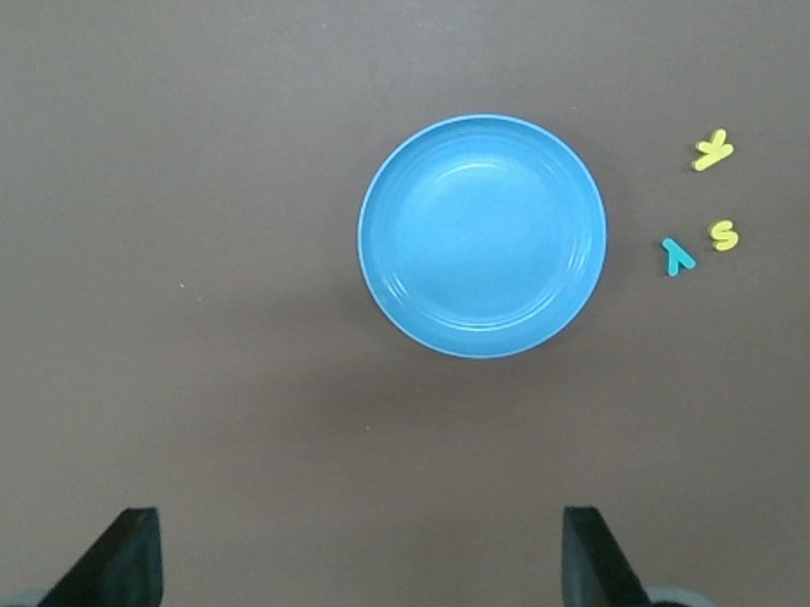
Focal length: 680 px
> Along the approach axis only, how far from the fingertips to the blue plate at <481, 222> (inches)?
16
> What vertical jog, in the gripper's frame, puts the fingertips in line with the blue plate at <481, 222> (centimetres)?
up: 6
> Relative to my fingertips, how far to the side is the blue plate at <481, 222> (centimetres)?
right: 7
